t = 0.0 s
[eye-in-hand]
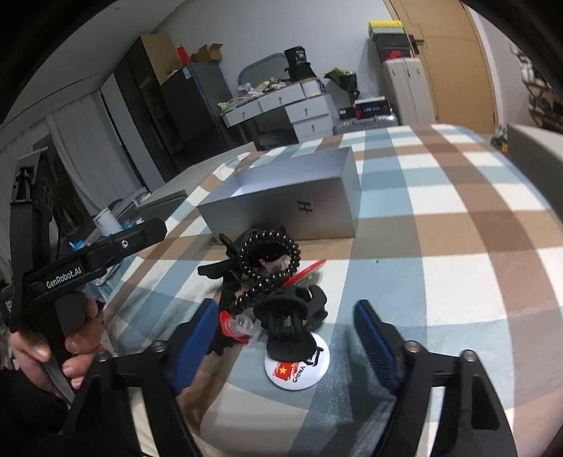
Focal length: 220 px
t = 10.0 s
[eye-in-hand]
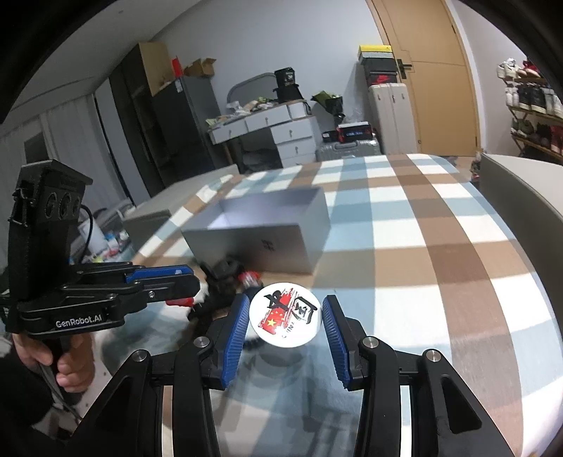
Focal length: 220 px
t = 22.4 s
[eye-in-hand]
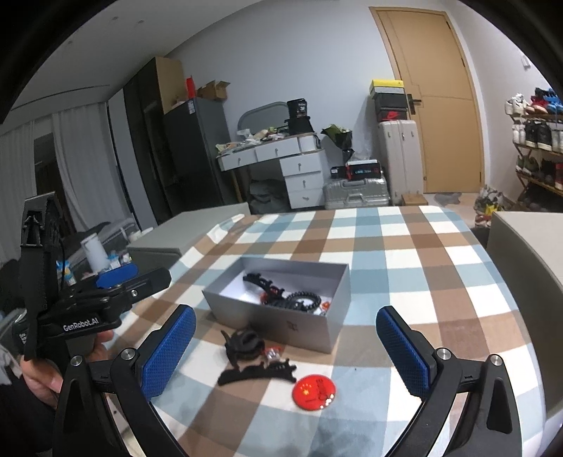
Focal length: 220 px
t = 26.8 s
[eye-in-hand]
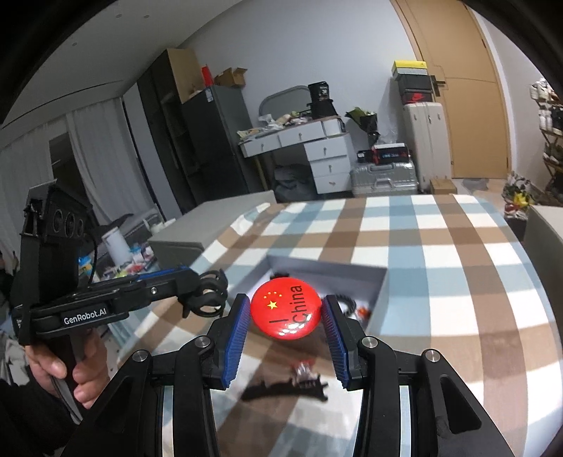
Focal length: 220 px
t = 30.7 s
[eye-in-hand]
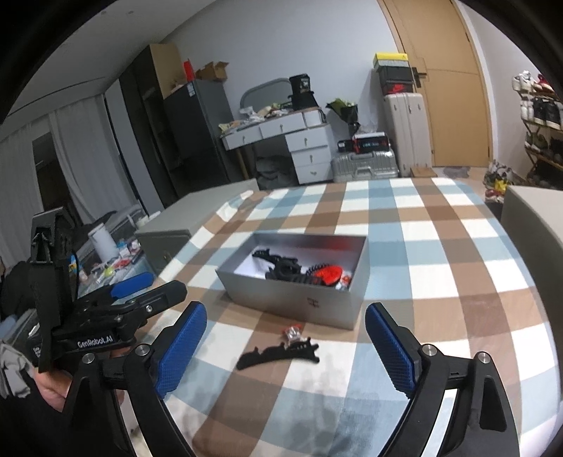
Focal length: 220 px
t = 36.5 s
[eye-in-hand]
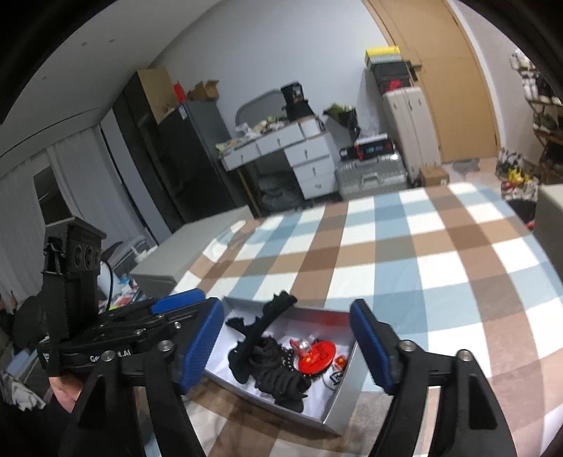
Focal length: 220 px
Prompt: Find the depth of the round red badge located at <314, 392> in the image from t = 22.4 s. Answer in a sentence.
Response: The depth is 0.177 meters.

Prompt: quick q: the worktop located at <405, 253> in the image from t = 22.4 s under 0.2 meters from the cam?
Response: no

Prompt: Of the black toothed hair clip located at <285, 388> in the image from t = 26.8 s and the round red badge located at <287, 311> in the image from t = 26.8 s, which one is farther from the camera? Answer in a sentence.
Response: The black toothed hair clip is further away.

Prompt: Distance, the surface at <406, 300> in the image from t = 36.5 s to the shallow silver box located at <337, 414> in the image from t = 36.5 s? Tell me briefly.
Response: About 0.161 meters.

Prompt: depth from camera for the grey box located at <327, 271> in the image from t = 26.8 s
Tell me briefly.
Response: Somewhere near 0.277 meters.

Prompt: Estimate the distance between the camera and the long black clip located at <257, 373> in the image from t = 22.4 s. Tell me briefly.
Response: Looks like 0.206 meters.

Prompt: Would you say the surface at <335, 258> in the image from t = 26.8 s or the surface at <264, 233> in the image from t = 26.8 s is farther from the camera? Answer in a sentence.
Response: My answer is the surface at <264, 233> in the image from t = 26.8 s.

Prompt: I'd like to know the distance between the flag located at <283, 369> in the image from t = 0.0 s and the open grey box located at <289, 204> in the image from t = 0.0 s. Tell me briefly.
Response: Roughly 0.142 meters in a straight line.

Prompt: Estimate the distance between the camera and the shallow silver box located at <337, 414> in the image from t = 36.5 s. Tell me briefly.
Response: Approximately 0.111 meters.

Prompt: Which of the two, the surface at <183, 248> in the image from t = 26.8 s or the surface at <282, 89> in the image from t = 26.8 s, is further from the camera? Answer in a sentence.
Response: That would be the surface at <282, 89> in the image from t = 26.8 s.

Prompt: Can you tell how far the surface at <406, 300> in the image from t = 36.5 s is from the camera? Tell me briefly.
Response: Estimated at 0.221 meters.

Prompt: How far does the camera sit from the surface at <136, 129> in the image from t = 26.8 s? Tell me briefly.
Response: Depth: 2.256 meters.

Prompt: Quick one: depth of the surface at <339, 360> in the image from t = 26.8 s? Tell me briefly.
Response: Looks like 0.075 meters.

